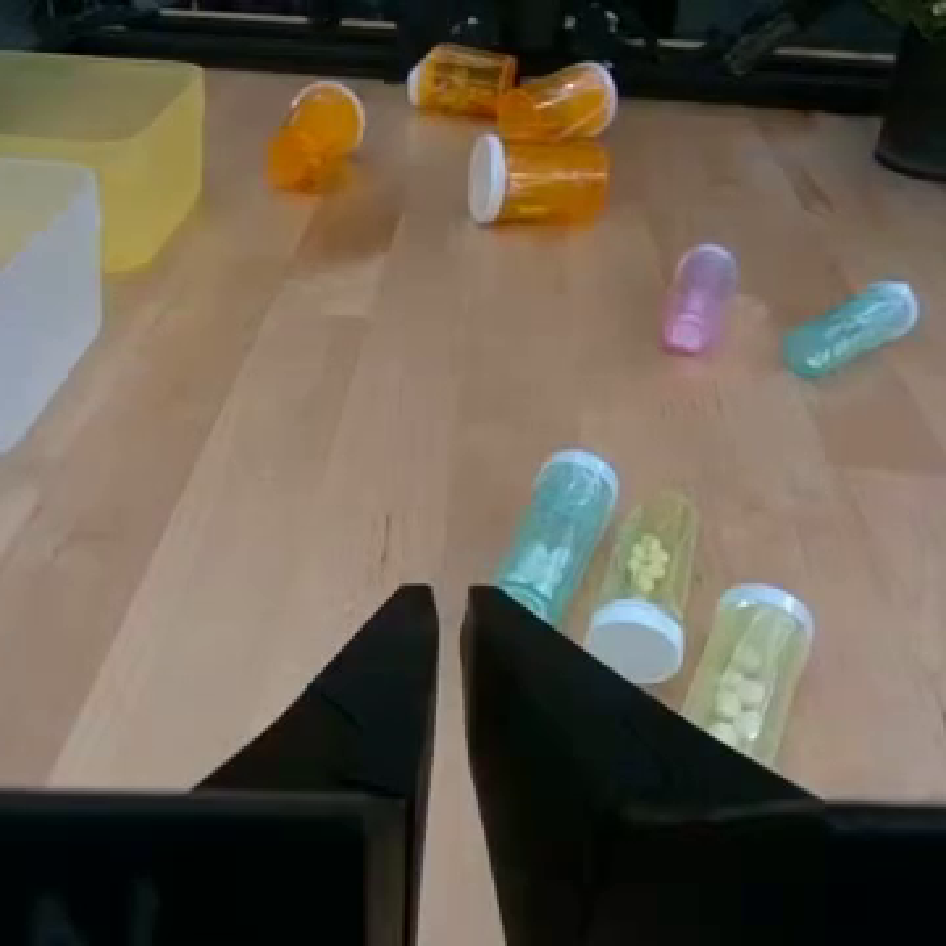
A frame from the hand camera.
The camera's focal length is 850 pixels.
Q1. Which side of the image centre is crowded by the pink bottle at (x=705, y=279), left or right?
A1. right

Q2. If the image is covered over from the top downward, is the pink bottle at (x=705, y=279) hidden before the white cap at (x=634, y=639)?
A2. yes

